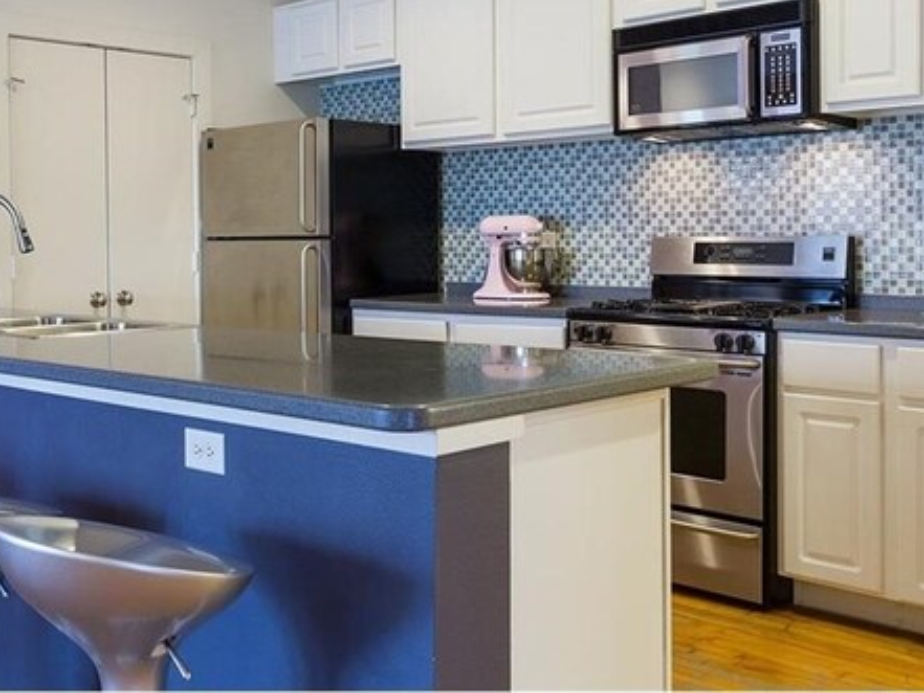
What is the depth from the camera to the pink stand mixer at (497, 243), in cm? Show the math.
Opposite edges: (511, 215), (511, 305)
True size parallel to the image plane ≈ 35.3 cm
Apparent size = 305 − 215 = 90 px
Focal length ≈ 1100 px
Depth = focal length × true size / apparent size = 1100 × 35.3 / 90 = 431.4 cm
